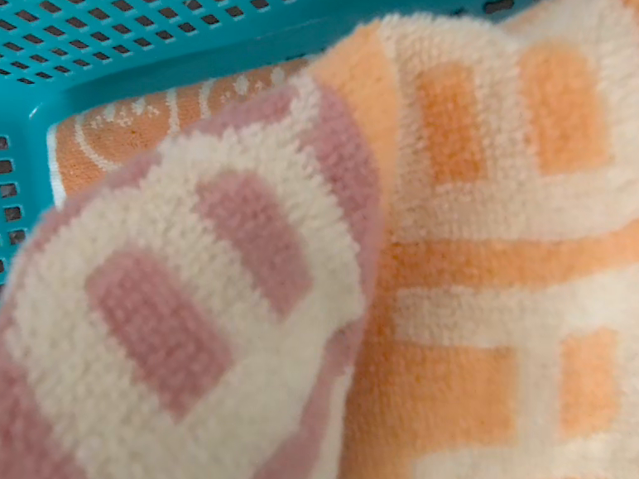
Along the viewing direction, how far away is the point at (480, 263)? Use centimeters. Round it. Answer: 9 centimeters
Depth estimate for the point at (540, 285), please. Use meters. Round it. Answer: 0.10 meters
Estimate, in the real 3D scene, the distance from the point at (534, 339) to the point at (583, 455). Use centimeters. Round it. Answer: 2 centimeters
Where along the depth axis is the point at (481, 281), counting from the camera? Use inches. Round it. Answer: 4 inches
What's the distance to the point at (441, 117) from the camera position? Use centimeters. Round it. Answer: 9 centimeters
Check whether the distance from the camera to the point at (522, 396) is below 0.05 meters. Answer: nope
